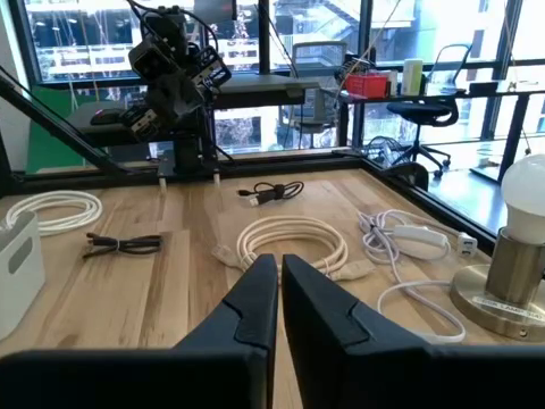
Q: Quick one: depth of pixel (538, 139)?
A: 406.6 cm
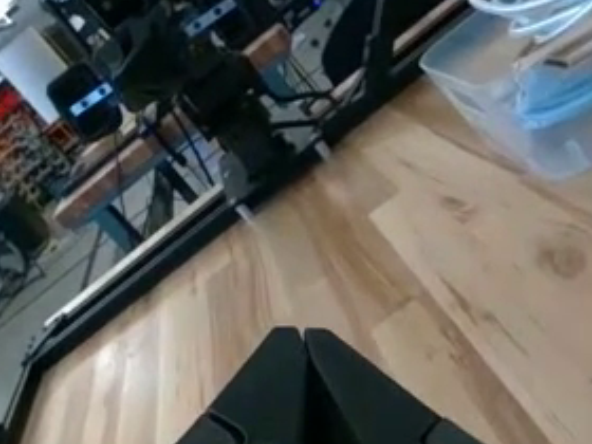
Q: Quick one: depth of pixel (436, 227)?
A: 48.7 cm
